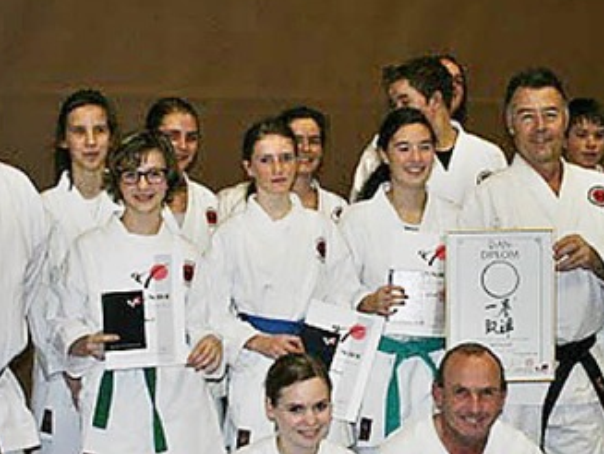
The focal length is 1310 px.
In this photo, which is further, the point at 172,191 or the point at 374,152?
the point at 374,152

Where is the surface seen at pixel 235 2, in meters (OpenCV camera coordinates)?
(-0.30, -1.01, 6.03)

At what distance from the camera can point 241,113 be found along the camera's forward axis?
6.08 m

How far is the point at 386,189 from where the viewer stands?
4.39m

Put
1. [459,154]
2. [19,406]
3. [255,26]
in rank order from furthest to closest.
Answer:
[255,26]
[459,154]
[19,406]

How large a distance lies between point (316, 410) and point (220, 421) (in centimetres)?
104

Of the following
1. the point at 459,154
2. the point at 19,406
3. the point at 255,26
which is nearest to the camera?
the point at 19,406

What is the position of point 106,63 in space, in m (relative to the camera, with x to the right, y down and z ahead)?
(-0.84, -0.70, 5.69)

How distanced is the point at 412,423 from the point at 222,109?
2.46 m

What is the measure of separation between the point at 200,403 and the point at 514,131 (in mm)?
1408

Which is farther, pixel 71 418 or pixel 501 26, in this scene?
pixel 501 26

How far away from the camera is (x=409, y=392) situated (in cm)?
431

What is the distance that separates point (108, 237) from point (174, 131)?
0.76 metres

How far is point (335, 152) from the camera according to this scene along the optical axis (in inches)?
252

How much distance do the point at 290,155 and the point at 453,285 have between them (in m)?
0.65

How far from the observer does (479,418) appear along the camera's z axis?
3.70 meters

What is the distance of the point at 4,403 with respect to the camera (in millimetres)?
3620

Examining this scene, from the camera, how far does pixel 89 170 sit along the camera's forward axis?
4.37 meters

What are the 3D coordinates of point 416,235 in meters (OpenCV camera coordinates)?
(0.37, 0.03, 4.24)

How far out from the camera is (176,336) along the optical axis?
152 inches

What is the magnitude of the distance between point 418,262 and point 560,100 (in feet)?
2.39

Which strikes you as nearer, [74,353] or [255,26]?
[74,353]

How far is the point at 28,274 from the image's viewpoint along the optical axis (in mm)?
3751
